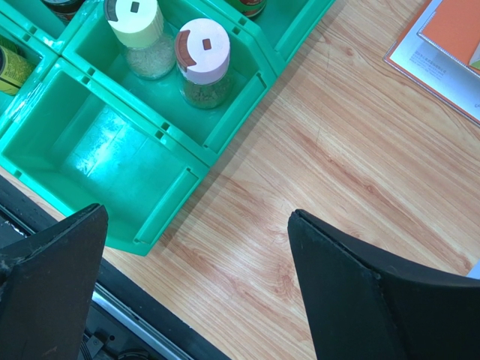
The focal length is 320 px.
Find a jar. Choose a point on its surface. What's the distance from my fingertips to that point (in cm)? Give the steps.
Where the fingertips would meet: at (197, 215), depth ≈ 14.9 cm
Jar: at (203, 46), depth ≈ 27.1 cm
Forward = object depth − fingertip depth = 27.1 − 14.9 = 12.2 cm
Right of the fingertips ≈ 0.5 cm
Down from the fingertips ≈ -12.7 cm
Distance = √(forward² + right² + down²) = √(12.2² + 0.5² + (-12.7)²) = 17.6 cm
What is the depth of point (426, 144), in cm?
36.9
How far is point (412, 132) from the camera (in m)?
0.370
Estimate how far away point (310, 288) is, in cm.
11.9
